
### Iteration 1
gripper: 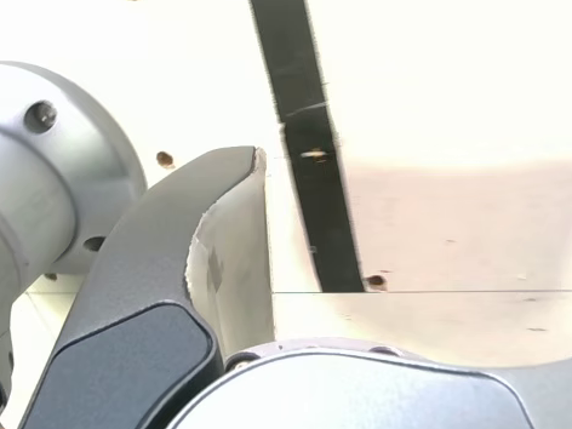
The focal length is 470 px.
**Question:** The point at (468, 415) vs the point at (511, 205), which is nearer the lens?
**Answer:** the point at (468, 415)

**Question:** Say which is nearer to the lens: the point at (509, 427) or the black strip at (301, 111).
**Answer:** the point at (509, 427)


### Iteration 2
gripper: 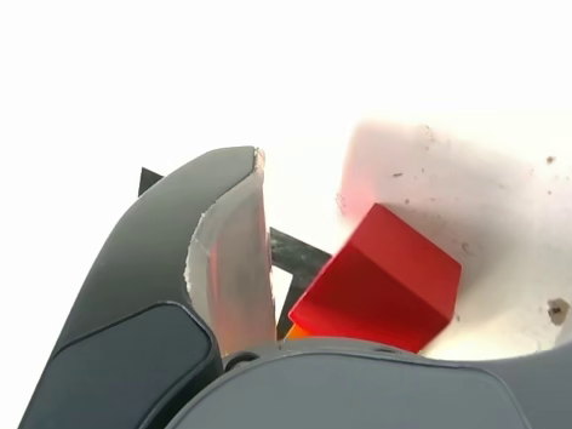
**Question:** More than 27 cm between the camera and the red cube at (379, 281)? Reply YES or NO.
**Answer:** NO


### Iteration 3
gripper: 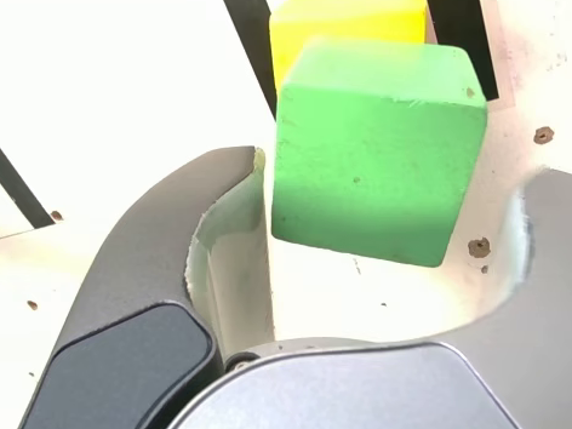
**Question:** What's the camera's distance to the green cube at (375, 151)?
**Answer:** 9 cm

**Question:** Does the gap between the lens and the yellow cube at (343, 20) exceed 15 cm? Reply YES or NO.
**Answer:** NO

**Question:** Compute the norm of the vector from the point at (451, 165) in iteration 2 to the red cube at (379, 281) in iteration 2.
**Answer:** 5 cm

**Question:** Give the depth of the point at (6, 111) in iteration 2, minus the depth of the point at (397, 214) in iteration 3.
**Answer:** 16 cm

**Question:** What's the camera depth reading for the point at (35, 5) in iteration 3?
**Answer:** 22 cm

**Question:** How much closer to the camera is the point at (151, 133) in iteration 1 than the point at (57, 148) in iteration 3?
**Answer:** 8 cm

